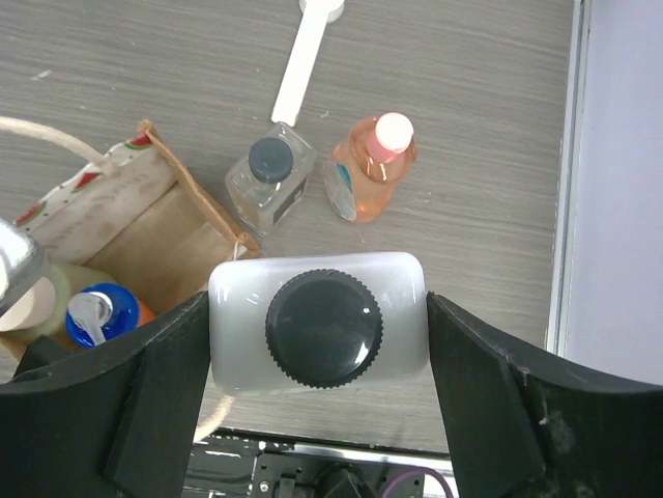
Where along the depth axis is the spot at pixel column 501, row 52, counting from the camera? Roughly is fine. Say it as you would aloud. Twenty-two inches.
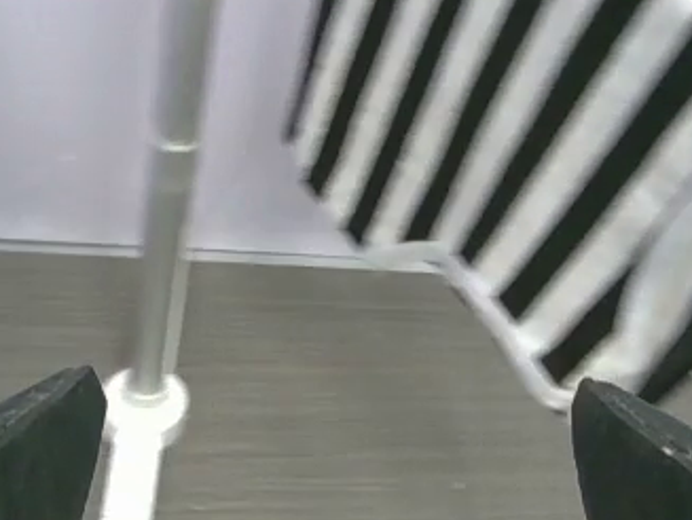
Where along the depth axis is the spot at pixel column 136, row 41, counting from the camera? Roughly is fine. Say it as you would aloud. Twenty-three inches.
